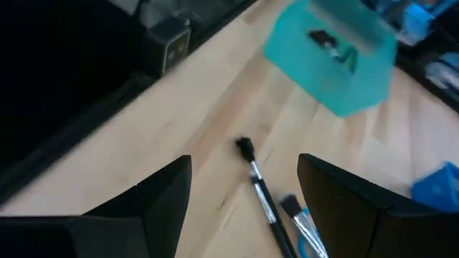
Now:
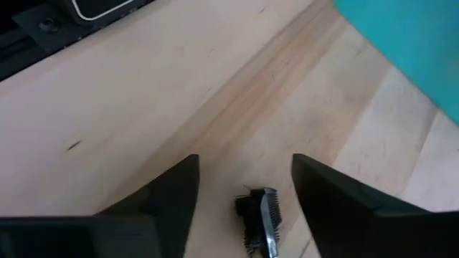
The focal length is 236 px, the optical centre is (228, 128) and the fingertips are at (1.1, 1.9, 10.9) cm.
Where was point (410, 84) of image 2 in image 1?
[305, 92]
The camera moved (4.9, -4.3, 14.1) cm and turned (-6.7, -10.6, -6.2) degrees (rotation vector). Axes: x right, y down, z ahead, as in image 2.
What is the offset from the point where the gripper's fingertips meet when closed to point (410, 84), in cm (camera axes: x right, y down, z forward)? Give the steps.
In image 1: (305, 92)
Lens distortion: small
Corrected for the turn = (305, 92) rotated by (6.7, 10.6, 6.2) degrees = (365, 71)
Disparity in x = 365 − 410 = -45 px
Pixels from centre = 365 − 228 = 137 px
Depth = (focal length × move right − pixels from centre × move ahead) / disparity = (236 × 4.9 − 137 × 14.1) / (-45) = (1156.4 − 1931.7) / (-45) = -775.3 / (-45) = 17.2 cm
Right of the camera ≈ 13.5 cm
Down from the camera ≈ -3.2 cm
From the fingertips = (right, down, depth) − fingertips = (13.5, -3.2, 17.2) − (1.1, 1.9, 10.9) = (12.4, -5.1, 6.3) cm
Between the fingers? no
